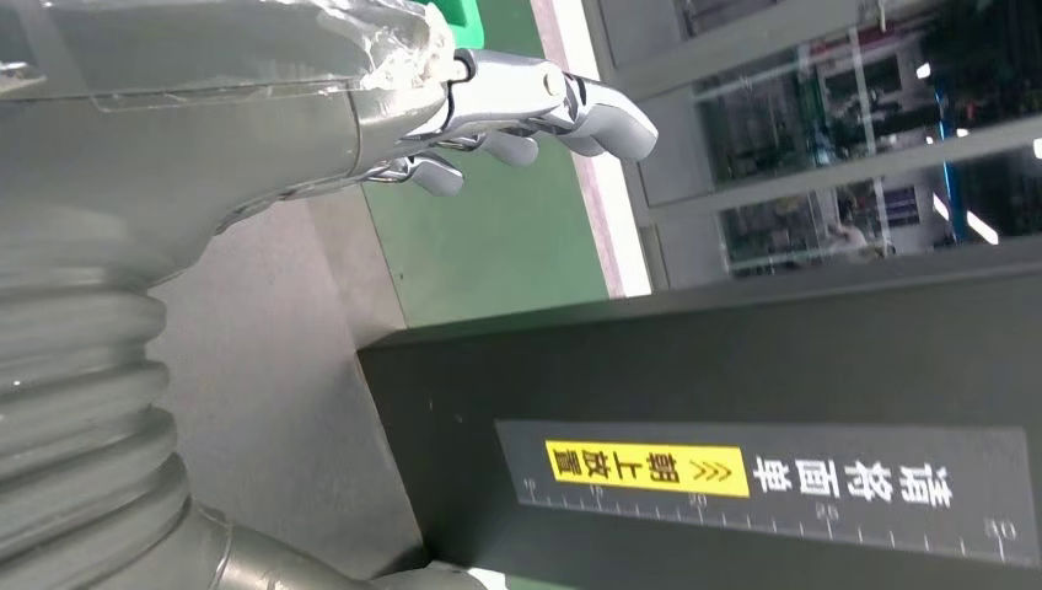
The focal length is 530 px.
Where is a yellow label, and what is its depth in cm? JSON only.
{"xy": [696, 470], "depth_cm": 22.3}
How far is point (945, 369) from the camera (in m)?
0.17
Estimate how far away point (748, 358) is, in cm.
19.9
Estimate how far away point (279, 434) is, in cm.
27.6
